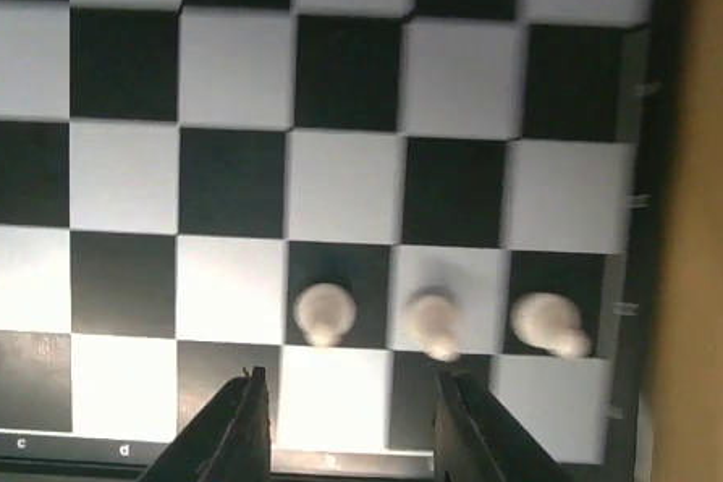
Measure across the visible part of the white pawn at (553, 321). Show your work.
Physical size: about 1.5 cm
Edge pixels: (543, 348), (562, 298)
Size in pixels = sqrt((562 - 543)^2 + (348 - 298)^2) = 53 px
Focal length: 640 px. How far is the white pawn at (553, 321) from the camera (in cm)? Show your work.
Distance from the camera = focal length * physical size / size in pixels = 640 * 1.5 / 53 = 18.1 cm
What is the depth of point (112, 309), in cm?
18.4
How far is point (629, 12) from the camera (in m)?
0.173
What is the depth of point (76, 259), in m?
0.183
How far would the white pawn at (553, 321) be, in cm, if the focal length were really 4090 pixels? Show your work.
Distance from the camera = focal length * physical size / size in pixels = 4090 * 1.5 / 53 = 115.8 cm
